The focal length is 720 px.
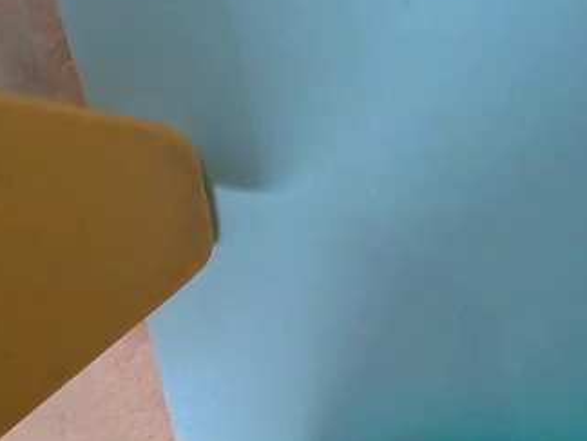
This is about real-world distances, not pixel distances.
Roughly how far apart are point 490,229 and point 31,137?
4.3cm

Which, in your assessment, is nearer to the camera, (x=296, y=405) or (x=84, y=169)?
(x=84, y=169)

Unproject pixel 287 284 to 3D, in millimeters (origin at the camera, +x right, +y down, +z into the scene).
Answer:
(-1, 8, 88)

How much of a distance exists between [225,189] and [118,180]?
24 mm

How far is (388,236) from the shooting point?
0.08m

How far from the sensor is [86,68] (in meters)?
0.10

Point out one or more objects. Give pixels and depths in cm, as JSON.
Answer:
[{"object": "sheet", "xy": [533, 127], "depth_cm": 6.5}]

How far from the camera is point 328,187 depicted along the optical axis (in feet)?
0.27

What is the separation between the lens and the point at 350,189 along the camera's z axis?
0.260 ft

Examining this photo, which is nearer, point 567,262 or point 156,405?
point 567,262

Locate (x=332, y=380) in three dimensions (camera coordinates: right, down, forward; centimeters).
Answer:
(0.5, 2.0, 8.7)

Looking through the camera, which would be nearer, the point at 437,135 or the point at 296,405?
the point at 437,135

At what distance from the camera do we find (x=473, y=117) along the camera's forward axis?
68 mm

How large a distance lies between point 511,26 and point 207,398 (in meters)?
0.07

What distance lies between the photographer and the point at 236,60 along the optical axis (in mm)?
85

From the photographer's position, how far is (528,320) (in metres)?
0.07

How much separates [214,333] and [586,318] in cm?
5.1

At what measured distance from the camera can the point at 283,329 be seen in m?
0.09
